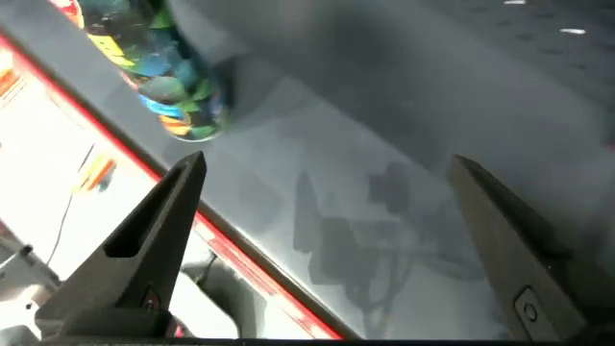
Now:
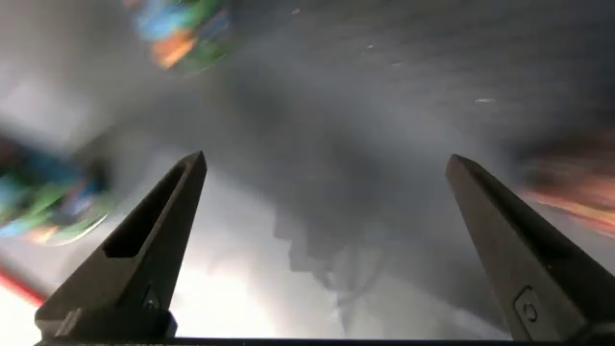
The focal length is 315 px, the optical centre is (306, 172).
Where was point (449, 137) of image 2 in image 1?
[551, 91]
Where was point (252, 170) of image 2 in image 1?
[345, 89]
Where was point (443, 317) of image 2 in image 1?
hidden
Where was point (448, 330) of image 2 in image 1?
hidden
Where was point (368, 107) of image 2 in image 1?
[469, 49]
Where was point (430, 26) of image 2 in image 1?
out of view
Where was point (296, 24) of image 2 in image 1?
out of view
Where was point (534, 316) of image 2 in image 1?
on the gripper
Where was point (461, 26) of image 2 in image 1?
out of view
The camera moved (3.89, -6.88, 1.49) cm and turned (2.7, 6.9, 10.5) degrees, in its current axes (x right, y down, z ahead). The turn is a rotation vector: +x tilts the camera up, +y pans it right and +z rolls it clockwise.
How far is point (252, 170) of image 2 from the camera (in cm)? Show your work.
Match in image 1: (345, 89)
Lens distortion: small
With the camera's turn undone = (345, 89) rotated by (-2.7, -6.9, -10.5) degrees = (293, 103)
Shift in y = 103 - 170 = -67 px
Pixels from centre = 103 - 172 = -69 px
Depth = (focal length * move down - pixels from centre * move ahead) / shift = (315 * (-6.88) - (-69) * 1.49) / (-67) = (-2167.2 - (-102.81)) / (-67) = -2064.39 / (-67) = 30.8 cm
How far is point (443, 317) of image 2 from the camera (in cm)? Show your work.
Match in image 1: hidden, so can't triangulate
Depth by eye ~ 26.8 cm
